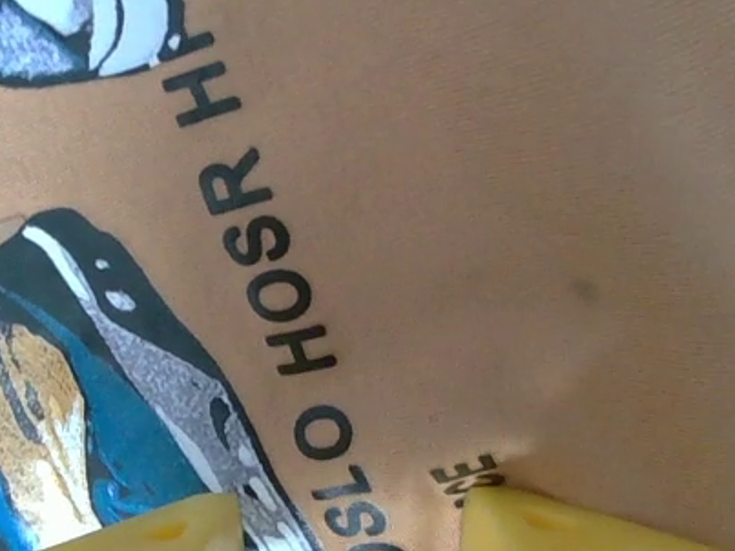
**Measured only along the gripper's pointing direction, how far away from the fingertips is the t-shirt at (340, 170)?**
Approximately 7 millimetres

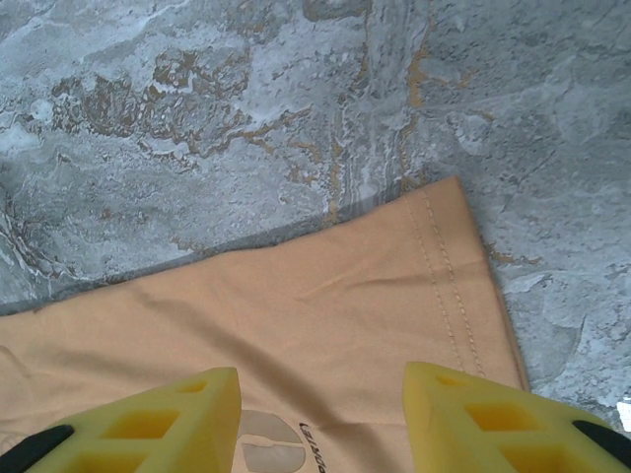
**Measured only along the gripper's pointing direction, how far away from the fingertips is the fabric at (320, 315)?**
Approximately 61 millimetres

